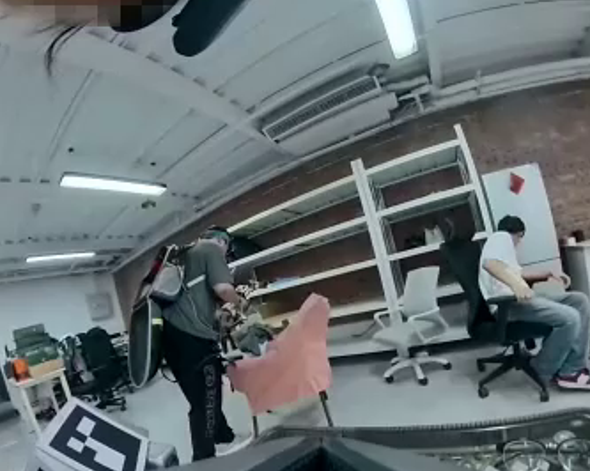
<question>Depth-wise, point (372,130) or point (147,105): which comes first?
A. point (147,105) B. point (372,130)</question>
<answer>A.</answer>
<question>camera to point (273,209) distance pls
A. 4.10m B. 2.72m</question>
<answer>B.</answer>
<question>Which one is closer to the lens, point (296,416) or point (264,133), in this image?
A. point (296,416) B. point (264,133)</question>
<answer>A.</answer>
